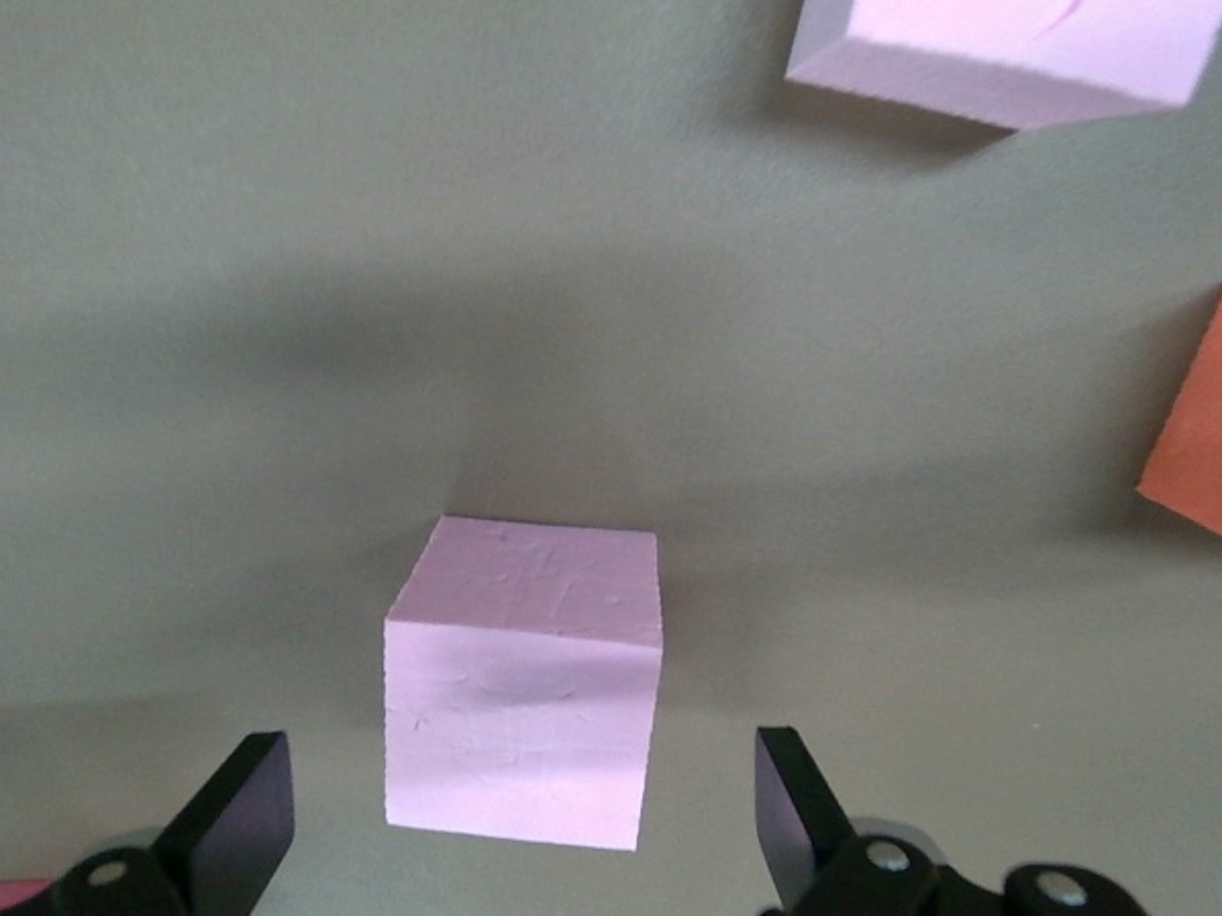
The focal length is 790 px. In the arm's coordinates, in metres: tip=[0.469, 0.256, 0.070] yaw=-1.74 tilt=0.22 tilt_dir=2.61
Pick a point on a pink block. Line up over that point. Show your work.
Pink block: at (523, 627)
Spot straight below the gripper: (534, 690)
Error right in the picture: about -0.003 m
Error up in the picture: about 0.016 m
Picture right, in the arm's axes = (cos(yaw), sin(yaw)) = (cos(-1.74), sin(-1.74)) = (-0.168, -0.986)
Picture up, in the arm's axes = (-sin(yaw), cos(yaw)) = (0.986, -0.168)
Move = error right * picture right + error up * picture up = -0.003 * (-0.168, -0.986) + 0.016 * (0.986, -0.168) = (0.016, 0.000) m
New position = tip + move = (0.469, 0.256) + (0.016, 0.000) = (0.485, 0.256) m
Length of the move = sqrt(0.016^2 + 0.000^2) = 0.016 m
Lined up before moving (within 0.02 m)? 0.016 < 0.02, so yes
